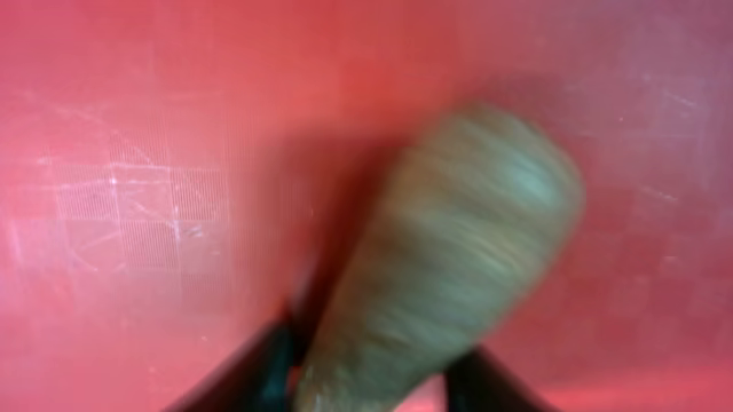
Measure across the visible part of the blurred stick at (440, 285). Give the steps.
Real size ≈ 3.4 cm
Endpoints: (361, 236), (497, 320)
Apparent size = √((497 − 361)² + (320 − 236)²) = 160 px
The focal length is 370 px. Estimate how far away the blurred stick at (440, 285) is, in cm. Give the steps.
Distance from the camera = focal length × real size ÷ apparent size = 370 × 3.4 ÷ 160 = 7.9 cm
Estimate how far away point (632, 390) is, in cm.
11.6
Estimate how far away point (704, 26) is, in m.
0.083
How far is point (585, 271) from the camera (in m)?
0.098
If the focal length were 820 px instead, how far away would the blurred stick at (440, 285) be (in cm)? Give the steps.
Distance from the camera = focal length × real size ÷ apparent size = 820 × 3.4 ÷ 160 = 17.4 cm
